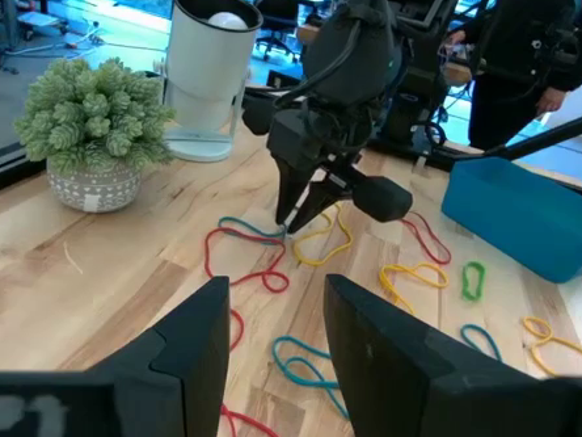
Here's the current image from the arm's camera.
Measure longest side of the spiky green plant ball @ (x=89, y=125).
Around 141 millimeters, longest side.
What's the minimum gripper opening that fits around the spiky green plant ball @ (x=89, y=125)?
90 millimeters, roughly.
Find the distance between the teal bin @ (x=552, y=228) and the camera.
Somewhere near 468 millimeters.
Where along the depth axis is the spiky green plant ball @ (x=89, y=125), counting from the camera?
The depth is 363 millimeters.
